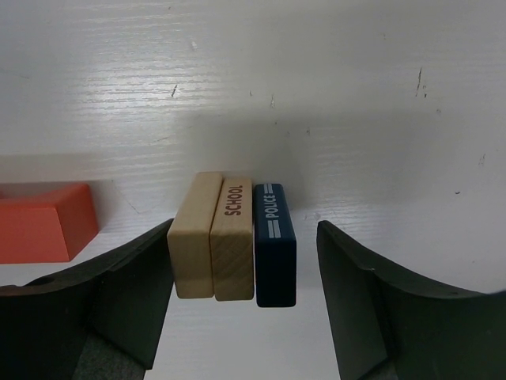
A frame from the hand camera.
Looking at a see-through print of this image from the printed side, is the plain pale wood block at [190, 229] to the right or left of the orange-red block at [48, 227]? Right
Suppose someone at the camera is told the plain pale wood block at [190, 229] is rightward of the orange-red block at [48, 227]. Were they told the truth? Yes
